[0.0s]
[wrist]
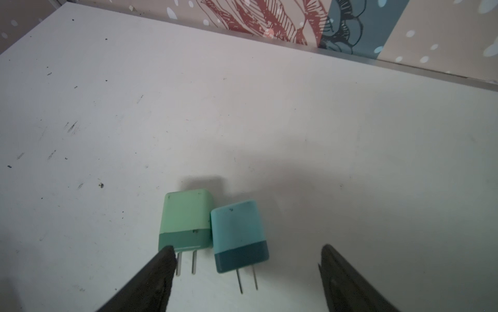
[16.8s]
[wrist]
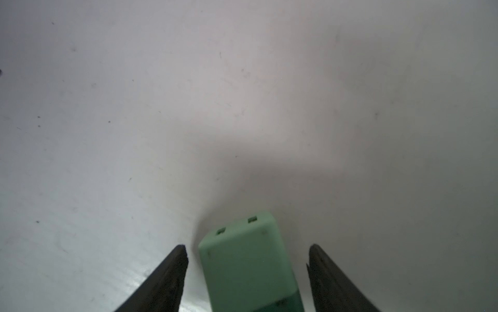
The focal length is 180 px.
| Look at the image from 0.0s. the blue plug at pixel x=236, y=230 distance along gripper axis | 3.6 cm. |
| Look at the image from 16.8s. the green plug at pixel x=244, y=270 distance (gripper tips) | 1.1 cm. |
